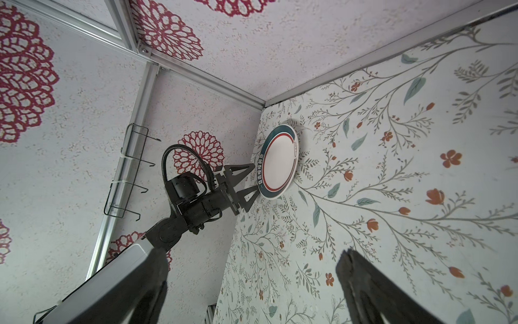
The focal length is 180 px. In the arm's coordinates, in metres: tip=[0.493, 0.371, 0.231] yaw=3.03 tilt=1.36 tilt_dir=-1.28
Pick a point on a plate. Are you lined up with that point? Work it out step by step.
Plate: pixel (278, 161)
Spot straight below the gripper: (441, 278)
Gap right in the image ~ -0.208 m
Gap up in the image ~ 0.255 m
Image right, in the arm's axes = (cos(yaw), sin(yaw)) = (cos(3.03), sin(3.03)) = (-0.994, 0.111)
Image up, in the arm's axes = (-sin(yaw), cos(yaw)) = (-0.111, -0.994)
Move = gap right * image right + gap up * image up = -0.208 * (-0.994, 0.111) + 0.255 * (-0.111, -0.994) = (0.178, -0.277) m
Goal = tip + move = (0.493, 0.371) + (0.178, -0.277) = (0.671, 0.094) m
Distance to move = sqrt(0.178**2 + (-0.277)**2) = 0.329 m
Lined up (within 0.02 m)? 0.329 >= 0.02, so no
